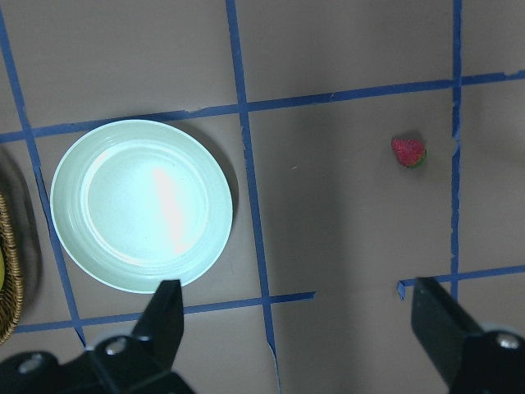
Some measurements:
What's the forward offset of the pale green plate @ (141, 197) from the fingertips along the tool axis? about 27.6 cm
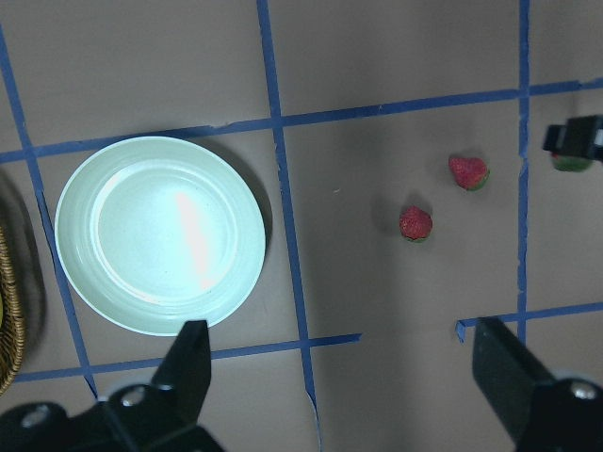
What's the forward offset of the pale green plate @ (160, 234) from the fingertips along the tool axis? about 27.5 cm
